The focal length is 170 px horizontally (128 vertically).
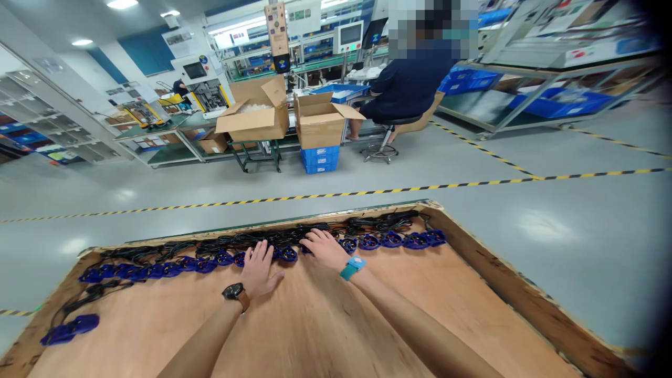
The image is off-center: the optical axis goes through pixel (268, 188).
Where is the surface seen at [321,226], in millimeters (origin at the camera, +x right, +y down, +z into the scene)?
(174, 167, 547)

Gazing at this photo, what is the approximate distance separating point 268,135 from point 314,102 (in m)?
0.636

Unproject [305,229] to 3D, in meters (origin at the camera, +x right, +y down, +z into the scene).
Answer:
(0.118, 0.175, 0.535)

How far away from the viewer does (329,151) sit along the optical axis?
1.673 metres

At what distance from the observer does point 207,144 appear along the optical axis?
7.846ft

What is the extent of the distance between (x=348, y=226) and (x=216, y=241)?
469 mm

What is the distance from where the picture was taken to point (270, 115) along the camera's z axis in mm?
1320

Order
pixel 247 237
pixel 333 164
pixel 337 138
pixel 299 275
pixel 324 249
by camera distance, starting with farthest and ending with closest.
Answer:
pixel 333 164 → pixel 337 138 → pixel 247 237 → pixel 299 275 → pixel 324 249

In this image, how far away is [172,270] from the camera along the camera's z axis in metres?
0.522

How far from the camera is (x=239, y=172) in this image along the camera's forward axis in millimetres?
2270

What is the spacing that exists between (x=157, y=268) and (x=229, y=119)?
1.471m

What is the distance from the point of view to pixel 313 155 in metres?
1.704

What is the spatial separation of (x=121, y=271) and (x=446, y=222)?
104.9 cm

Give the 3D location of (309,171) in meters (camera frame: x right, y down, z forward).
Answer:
(0.490, -0.278, 1.991)

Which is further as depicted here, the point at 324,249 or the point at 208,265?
the point at 208,265

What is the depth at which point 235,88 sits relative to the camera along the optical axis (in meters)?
1.643

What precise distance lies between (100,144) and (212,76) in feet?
9.722

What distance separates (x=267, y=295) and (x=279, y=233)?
214 millimetres

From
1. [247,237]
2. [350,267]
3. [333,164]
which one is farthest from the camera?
[333,164]

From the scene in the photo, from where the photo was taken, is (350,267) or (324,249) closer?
(350,267)

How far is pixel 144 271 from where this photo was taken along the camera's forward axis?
551 millimetres

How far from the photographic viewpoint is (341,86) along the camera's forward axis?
1.933 metres

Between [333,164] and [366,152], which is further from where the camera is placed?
[366,152]
